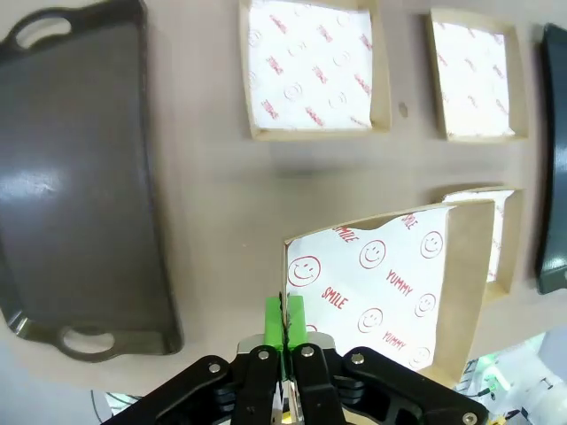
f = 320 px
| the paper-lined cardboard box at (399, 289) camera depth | 16.1 cm |
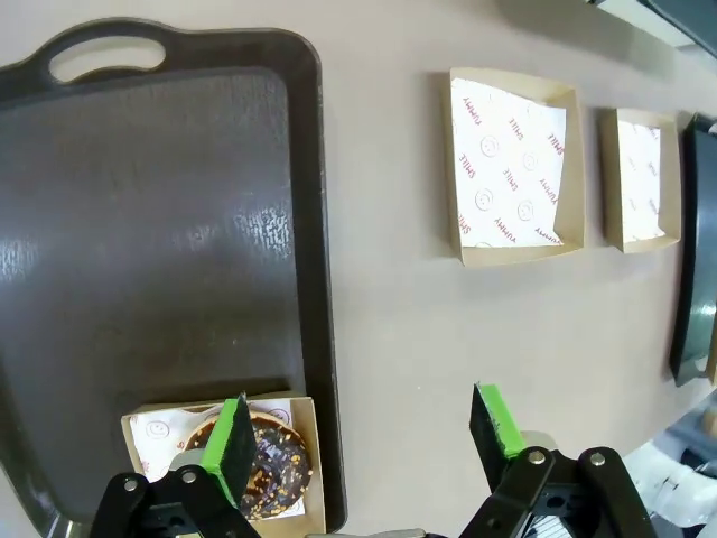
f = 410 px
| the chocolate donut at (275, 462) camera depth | 25.8 cm |
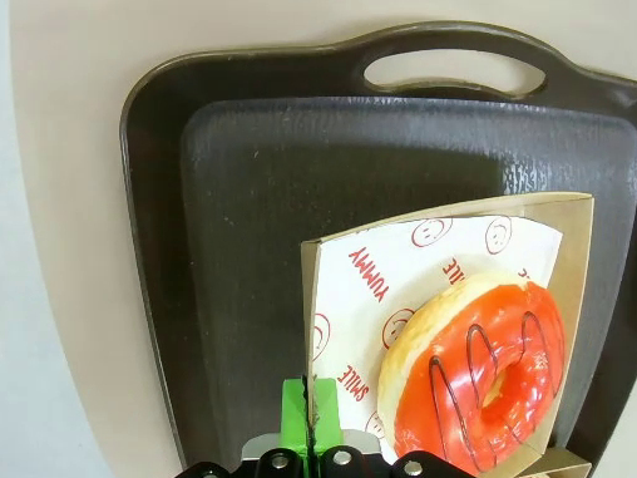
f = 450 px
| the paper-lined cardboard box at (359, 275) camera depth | 14.0 cm |
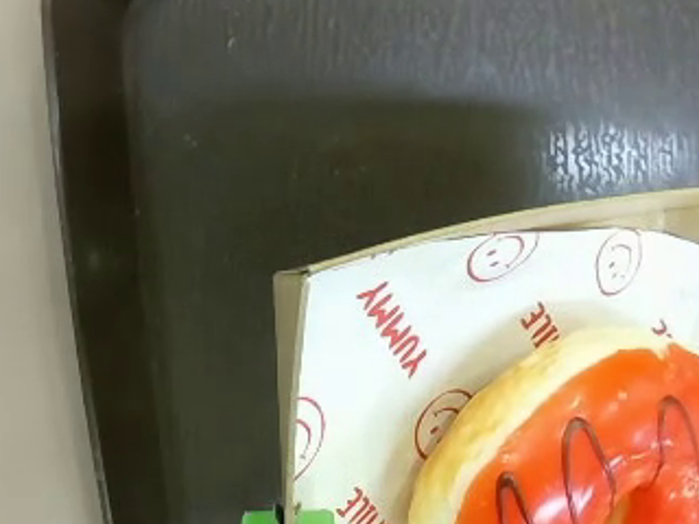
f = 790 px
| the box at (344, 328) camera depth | 13.7 cm |
